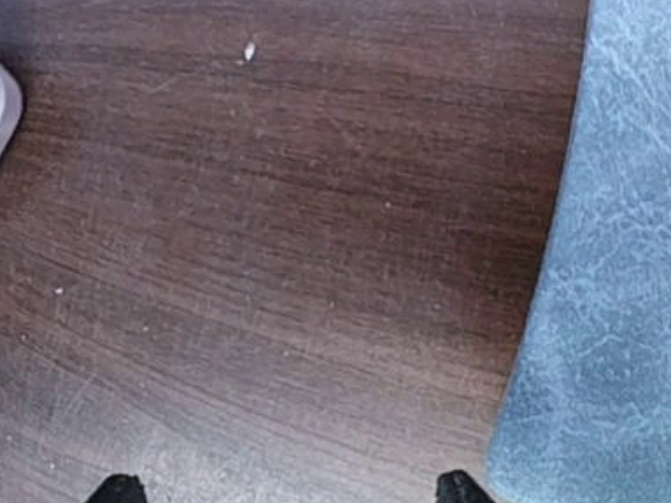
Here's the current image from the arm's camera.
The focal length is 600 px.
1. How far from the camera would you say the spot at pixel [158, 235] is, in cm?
Depth: 19.3 cm.
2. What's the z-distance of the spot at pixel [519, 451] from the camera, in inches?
Looks like 4.9 in.
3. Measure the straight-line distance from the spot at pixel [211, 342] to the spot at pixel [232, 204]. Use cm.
Best guess: 4.5 cm.
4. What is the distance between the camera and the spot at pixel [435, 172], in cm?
The depth is 16.6 cm.
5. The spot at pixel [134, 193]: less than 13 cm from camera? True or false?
false
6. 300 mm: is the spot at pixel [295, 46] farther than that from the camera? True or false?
false
